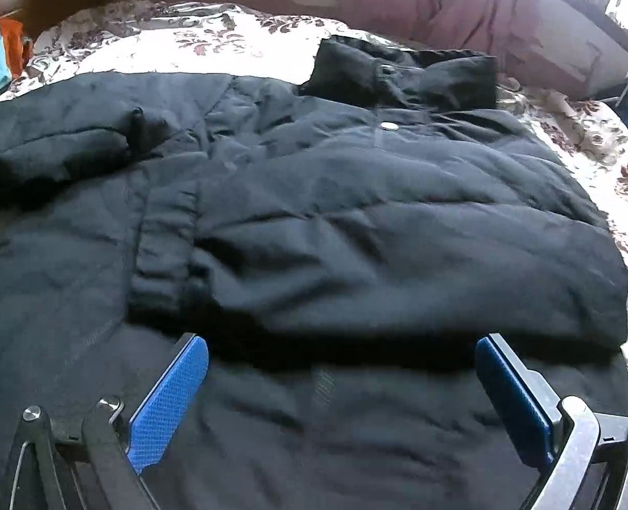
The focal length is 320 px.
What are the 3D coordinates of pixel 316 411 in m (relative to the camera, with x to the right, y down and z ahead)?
(0.000, 0.067, 0.124)

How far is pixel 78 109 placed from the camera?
20.3 cm

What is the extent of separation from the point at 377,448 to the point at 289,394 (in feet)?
0.147

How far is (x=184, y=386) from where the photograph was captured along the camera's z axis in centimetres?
9.2

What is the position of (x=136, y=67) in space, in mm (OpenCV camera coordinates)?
(-259, -262, 343)

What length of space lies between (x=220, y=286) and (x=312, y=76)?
339mm

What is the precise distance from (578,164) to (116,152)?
995 mm

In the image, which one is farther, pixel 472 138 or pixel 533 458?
pixel 472 138

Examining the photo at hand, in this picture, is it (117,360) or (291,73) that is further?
(291,73)

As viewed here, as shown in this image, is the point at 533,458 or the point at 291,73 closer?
the point at 533,458

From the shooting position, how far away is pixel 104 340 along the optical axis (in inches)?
5.07

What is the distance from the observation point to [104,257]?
16.7cm

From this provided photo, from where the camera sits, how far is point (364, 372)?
0.137 m

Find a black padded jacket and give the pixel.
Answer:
(362,218)

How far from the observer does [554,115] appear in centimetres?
75.0

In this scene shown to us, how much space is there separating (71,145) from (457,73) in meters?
0.431

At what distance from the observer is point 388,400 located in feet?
0.413

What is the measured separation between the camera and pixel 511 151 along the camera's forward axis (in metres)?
0.291
